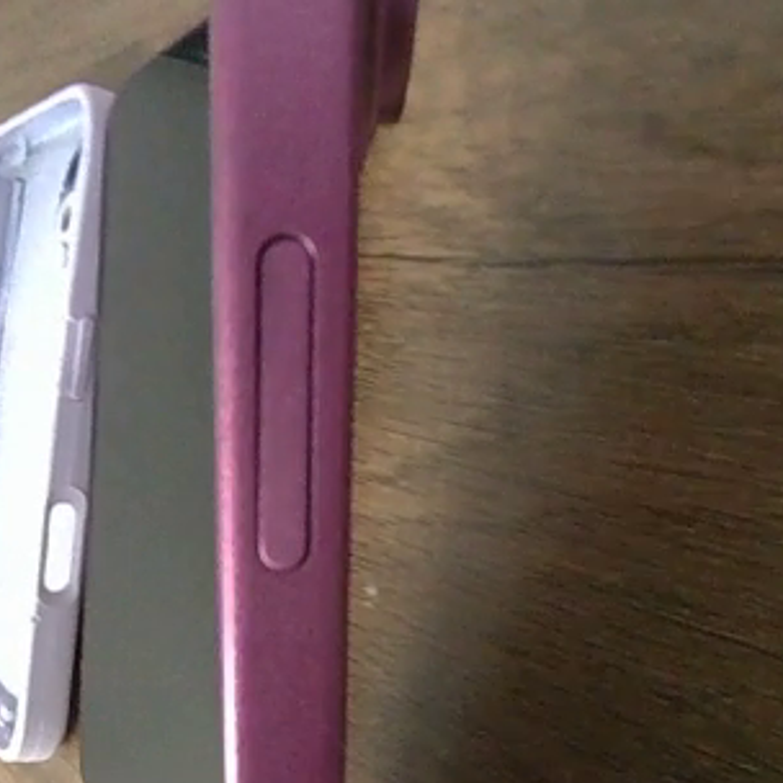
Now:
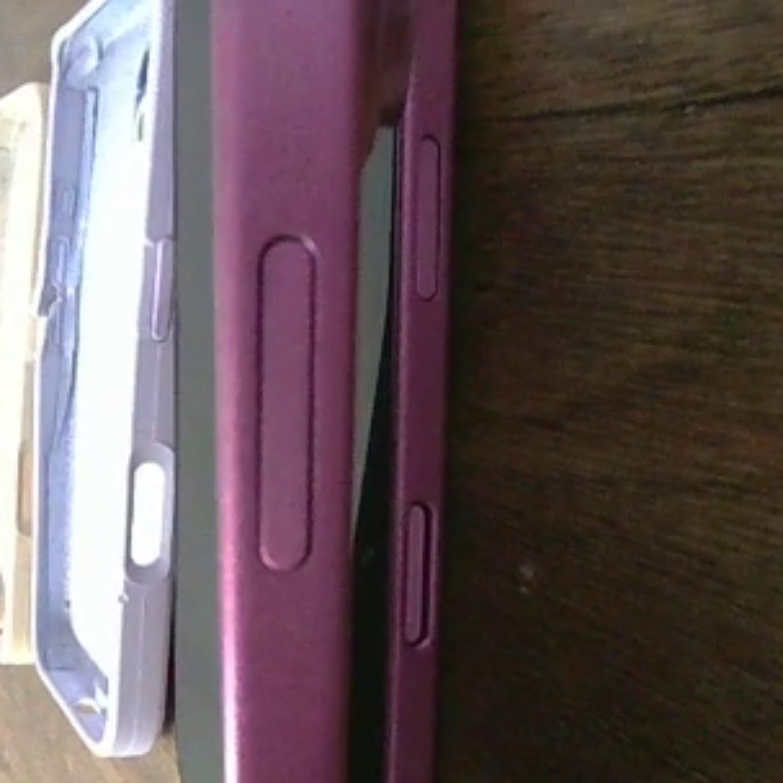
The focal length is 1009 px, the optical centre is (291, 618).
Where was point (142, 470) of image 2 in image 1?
[57, 509]
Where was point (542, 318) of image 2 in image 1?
[382, 402]
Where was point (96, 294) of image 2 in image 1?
[16, 357]
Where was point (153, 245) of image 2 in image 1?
[74, 322]
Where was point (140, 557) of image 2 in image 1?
[52, 584]
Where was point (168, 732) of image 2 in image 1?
[68, 741]
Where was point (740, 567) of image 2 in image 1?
[509, 583]
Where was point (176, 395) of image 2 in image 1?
[89, 446]
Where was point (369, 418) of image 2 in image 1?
hidden
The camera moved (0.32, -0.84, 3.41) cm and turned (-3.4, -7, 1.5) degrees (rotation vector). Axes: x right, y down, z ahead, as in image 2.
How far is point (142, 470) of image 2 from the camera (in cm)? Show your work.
Match in image 1: (57, 509)
Lens distortion: small
Corrected for the turn = (57, 509) rotated by (3.4, 7, -1.5) degrees = (179, 455)
Parallax in x = 179 − 142 = 37 px
Pixels from centre = 179 − 291 = -112 px
Depth = (focal length × move right − pixels from centre × move ahead) ÷ parallax = (1009 × 0.32 − (-112) × 3.41) ÷ 37 = (322.88 − (-381.92)) ÷ 37 = 704.8 ÷ 37 = 19.0 cm
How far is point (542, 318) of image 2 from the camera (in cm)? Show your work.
Match in image 1: (382, 402)
Lens distortion: small
Corrected for the turn = (382, 402) rotated by (3.4, 7, -1.5) degrees = (504, 330)
Parallax in x = 504 − 542 = -38 px
Pixels from centre = 504 − 291 = 213 px
Depth = (focal length × move right − pixels from centre × move ahead) ÷ parallax = (1009 × 0.32 − 213 × 3.41) ÷ (-38) = (322.88 − 726.33) ÷ (-38) = -403.45 ÷ (-38) = 10.6 cm
